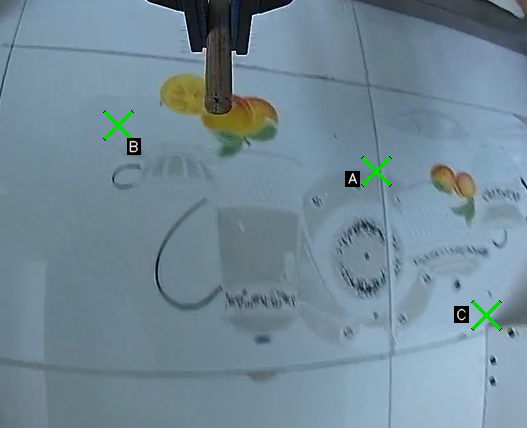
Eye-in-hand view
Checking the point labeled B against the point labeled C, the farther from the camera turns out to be the point labeled C.
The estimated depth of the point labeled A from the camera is 14.7 inches.
